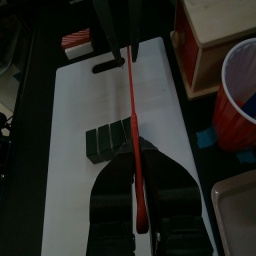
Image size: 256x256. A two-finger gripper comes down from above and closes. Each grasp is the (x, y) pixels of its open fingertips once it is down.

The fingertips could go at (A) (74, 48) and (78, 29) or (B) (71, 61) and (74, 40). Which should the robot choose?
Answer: B

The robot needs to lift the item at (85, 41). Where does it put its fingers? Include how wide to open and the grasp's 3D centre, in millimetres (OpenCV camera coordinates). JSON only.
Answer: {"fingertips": [[63, 55], [95, 45]], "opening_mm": 89, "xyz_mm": [-133, -156, 416]}

